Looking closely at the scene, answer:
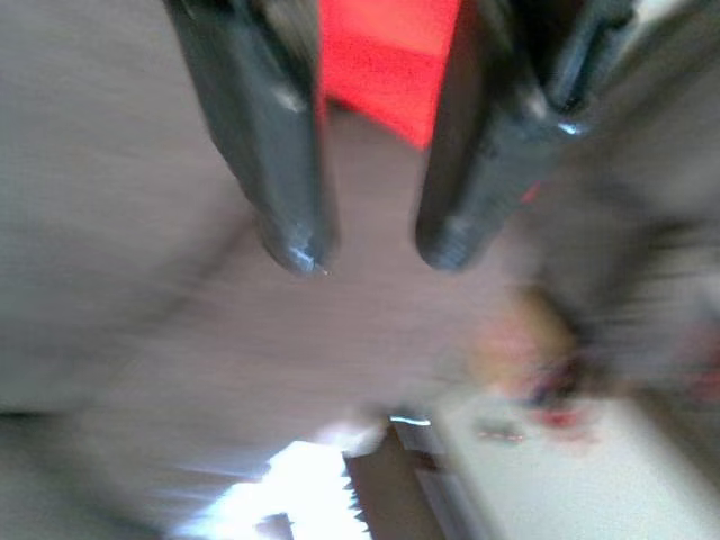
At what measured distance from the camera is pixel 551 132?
5.9 cm

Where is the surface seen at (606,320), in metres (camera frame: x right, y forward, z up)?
(0.473, 0.871, -0.099)

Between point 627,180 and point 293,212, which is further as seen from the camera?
point 627,180

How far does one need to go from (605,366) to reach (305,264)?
1022mm

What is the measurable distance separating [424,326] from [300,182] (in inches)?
15.44

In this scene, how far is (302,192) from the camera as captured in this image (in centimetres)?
6.7

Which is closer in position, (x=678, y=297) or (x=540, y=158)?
(x=540, y=158)

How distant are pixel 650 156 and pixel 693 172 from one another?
8.0 cm

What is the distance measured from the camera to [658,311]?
809 mm

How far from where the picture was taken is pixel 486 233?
0.267 ft

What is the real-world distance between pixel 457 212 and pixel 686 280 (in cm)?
91.5

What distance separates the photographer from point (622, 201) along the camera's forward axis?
89.8 centimetres

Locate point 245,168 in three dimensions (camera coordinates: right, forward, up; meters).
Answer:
(-0.017, 0.065, 0.015)

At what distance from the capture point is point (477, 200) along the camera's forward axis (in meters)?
0.070

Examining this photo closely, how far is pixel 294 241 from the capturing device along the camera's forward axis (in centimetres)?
8.1

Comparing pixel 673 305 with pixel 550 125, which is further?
pixel 673 305

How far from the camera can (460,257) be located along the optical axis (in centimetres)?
9.3

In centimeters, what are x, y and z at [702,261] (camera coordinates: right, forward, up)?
(60.2, 79.3, 1.5)

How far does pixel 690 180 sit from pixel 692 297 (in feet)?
0.730

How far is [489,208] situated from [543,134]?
0.052 ft

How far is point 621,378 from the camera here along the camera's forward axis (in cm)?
92.7
